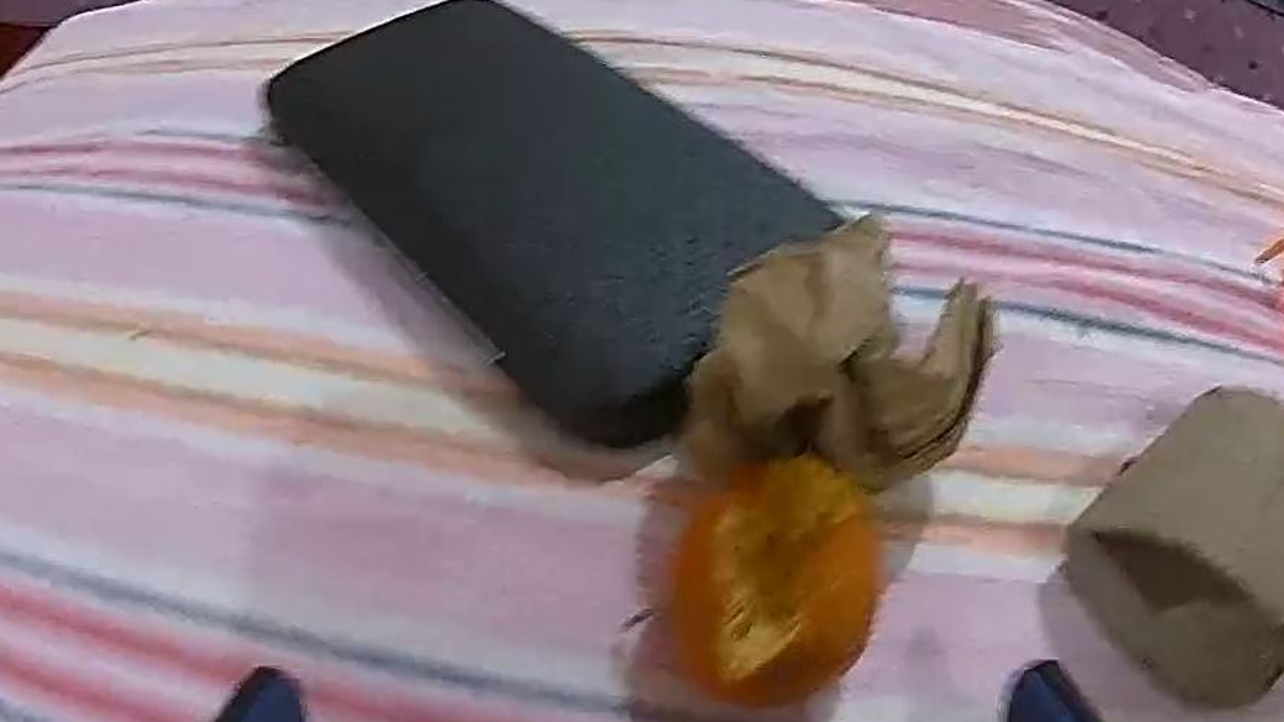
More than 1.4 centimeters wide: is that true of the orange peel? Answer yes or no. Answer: Yes.
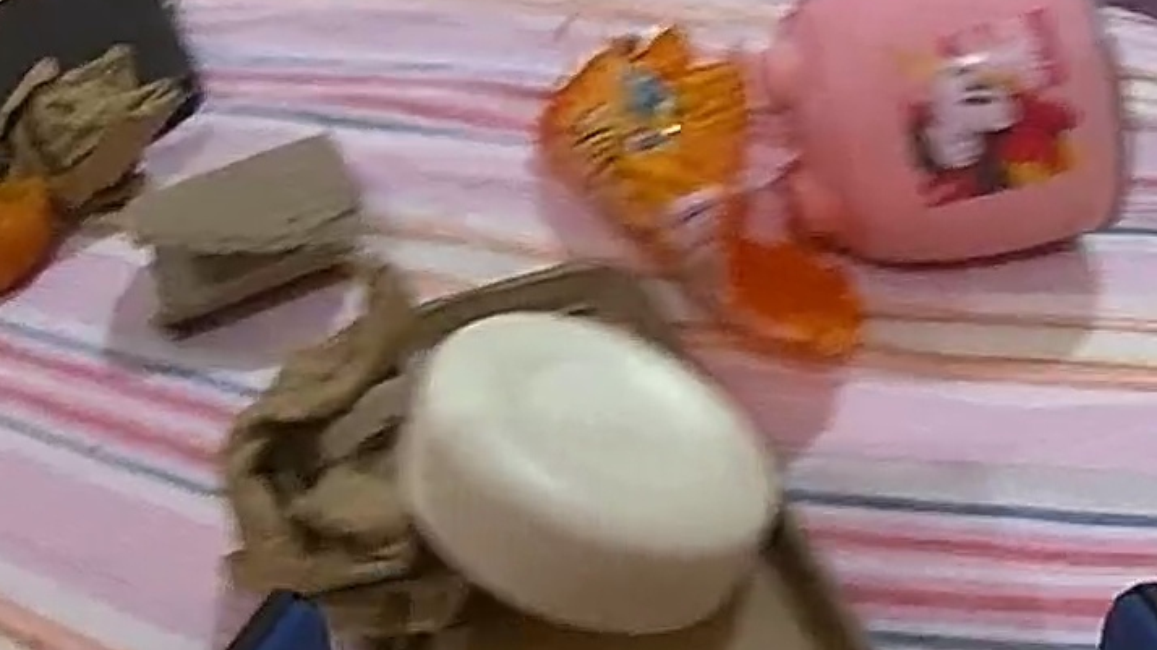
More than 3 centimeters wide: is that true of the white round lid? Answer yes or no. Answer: Yes.
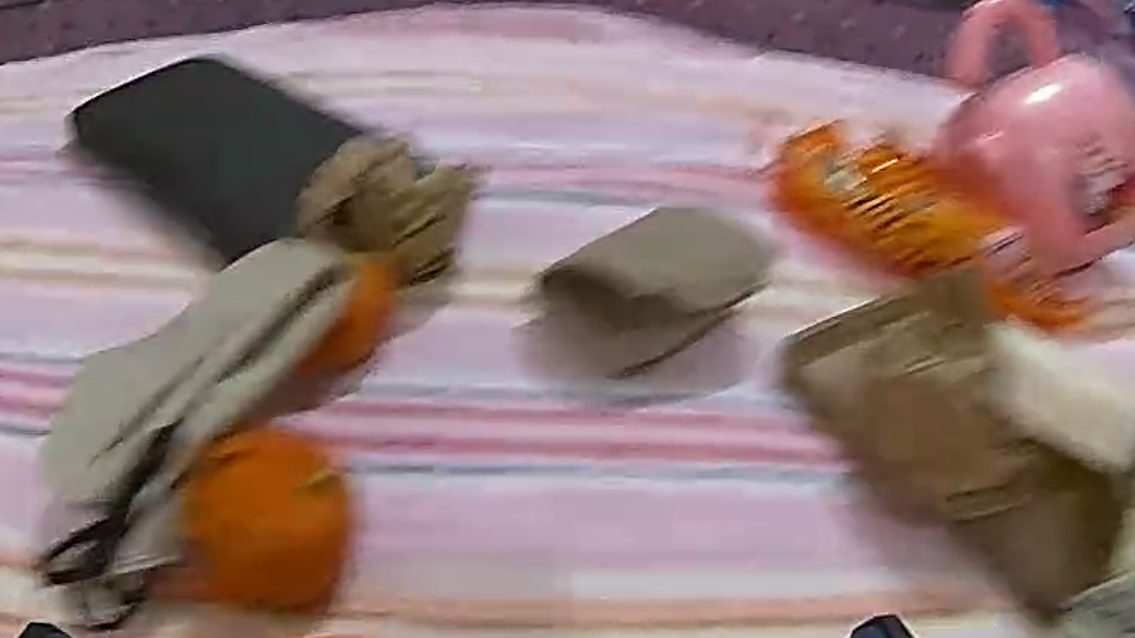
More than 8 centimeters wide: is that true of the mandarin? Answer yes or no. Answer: No.
